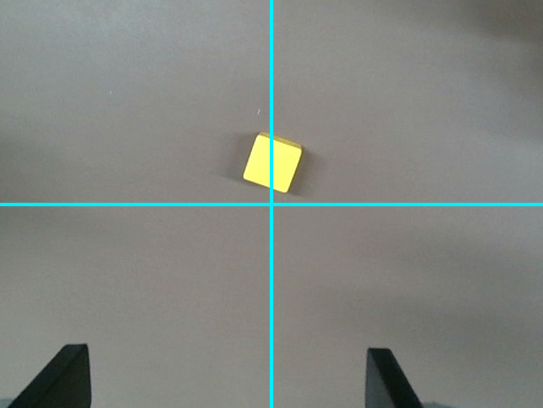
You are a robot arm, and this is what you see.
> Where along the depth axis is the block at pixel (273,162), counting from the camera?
48.9 centimeters
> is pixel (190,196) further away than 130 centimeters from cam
no
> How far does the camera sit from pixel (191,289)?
58.0 centimeters
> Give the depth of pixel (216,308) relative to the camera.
58.3 centimeters
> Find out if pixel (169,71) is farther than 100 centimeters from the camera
no
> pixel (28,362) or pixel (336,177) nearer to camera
pixel (336,177)
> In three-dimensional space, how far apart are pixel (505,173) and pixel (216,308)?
37.0 centimeters
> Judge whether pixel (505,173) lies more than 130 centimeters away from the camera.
no
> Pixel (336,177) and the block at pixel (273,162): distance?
8.7 centimeters
